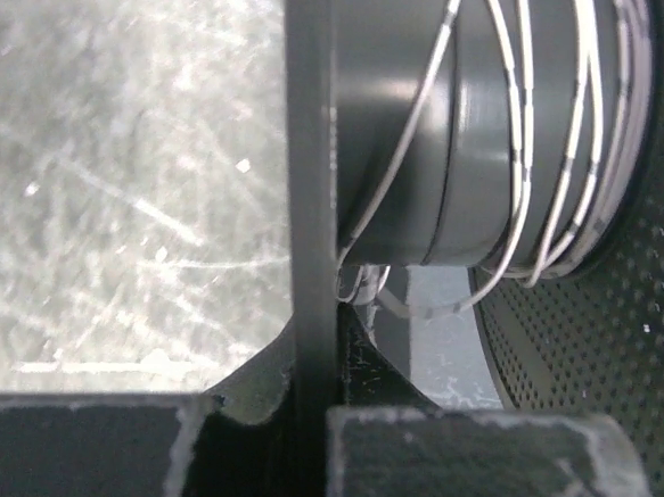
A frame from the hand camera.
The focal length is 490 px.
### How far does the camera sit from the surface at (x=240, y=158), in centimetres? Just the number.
43.3

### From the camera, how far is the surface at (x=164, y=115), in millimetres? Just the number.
400

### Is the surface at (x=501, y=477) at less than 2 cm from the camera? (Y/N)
N

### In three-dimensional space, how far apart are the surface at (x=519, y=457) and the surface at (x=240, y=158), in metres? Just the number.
0.422

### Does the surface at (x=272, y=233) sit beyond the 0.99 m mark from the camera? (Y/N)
N

